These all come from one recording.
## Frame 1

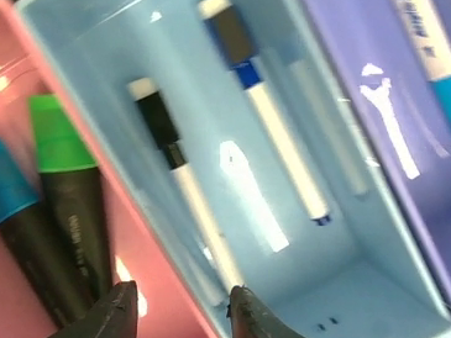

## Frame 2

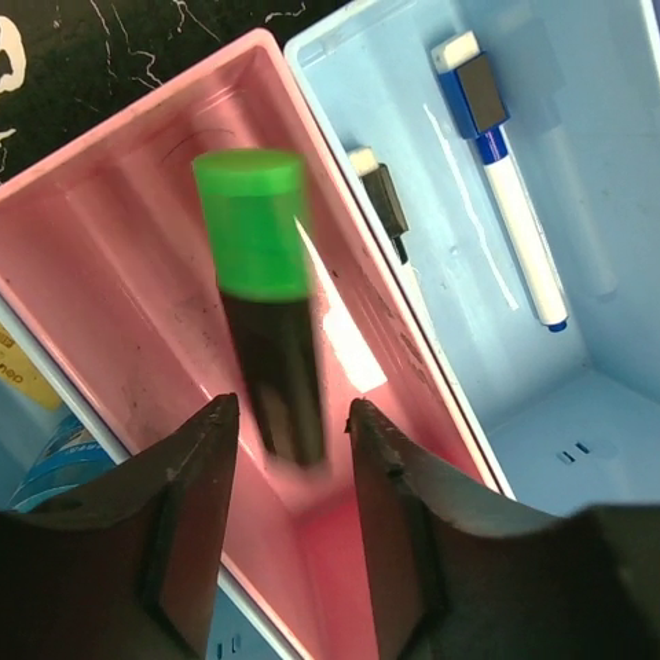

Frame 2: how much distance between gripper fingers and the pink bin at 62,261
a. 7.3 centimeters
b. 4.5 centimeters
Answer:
a.
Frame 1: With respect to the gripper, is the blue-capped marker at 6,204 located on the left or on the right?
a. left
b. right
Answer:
a.
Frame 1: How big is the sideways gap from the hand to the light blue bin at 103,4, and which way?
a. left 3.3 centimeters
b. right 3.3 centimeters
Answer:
a.
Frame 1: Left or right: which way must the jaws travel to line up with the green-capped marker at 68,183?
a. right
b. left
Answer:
b.
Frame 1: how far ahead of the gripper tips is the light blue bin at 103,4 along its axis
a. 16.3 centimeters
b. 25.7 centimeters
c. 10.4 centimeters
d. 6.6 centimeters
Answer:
c.
